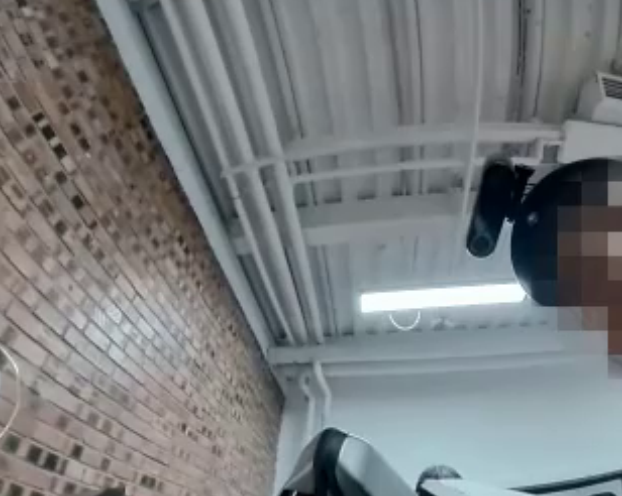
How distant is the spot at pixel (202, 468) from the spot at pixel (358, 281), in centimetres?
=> 197.1 cm
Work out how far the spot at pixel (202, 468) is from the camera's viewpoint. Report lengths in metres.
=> 1.263 m
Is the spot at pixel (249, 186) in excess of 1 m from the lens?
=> Yep
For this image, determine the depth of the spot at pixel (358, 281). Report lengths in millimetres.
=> 2725 mm
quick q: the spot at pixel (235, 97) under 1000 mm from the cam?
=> Nope
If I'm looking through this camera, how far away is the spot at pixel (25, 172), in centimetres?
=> 67.8 cm
